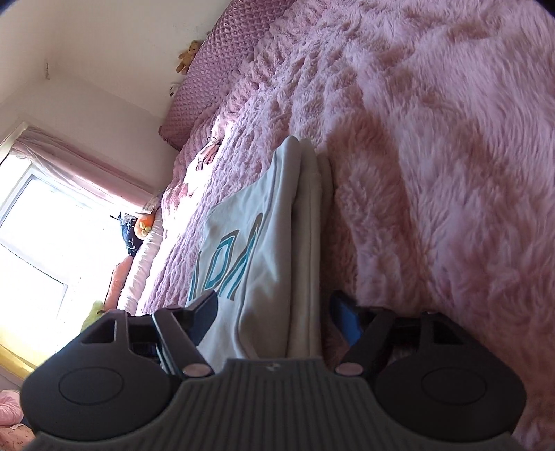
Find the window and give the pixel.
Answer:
(35,236)

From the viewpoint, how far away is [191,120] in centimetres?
192.0

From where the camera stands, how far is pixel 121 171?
68.35 inches

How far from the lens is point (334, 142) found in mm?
198

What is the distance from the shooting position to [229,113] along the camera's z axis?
1.365 meters

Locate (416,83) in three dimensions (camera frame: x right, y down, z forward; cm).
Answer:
(9.6, -10.1, 13.5)

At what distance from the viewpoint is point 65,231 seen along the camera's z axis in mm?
1919

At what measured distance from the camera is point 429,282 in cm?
8.8

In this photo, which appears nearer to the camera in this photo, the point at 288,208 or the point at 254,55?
the point at 288,208

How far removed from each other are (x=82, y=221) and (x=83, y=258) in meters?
0.400

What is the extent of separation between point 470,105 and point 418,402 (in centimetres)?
12.8

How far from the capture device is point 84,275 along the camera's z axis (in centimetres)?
189.0

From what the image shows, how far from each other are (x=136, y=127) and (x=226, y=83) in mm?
1026

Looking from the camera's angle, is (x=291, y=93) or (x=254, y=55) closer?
(x=291, y=93)

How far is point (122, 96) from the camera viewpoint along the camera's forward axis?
2015mm

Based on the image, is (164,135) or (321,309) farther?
(164,135)

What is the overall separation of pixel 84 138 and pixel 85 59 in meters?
0.984

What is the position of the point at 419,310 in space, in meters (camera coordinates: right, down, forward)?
(0.057, 0.030, 0.087)
